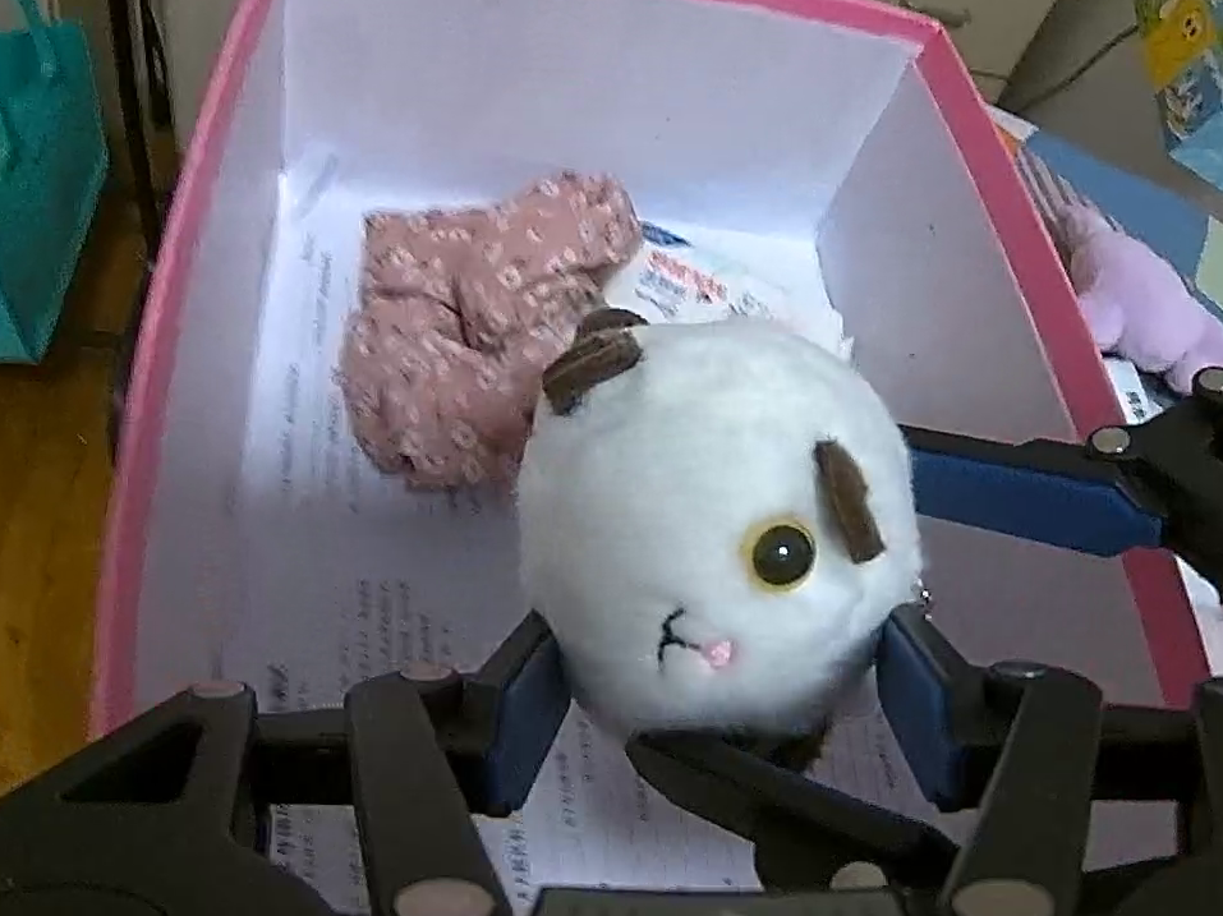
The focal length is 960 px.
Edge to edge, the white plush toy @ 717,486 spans 5.9 centimetres.
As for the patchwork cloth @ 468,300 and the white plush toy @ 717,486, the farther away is the patchwork cloth.
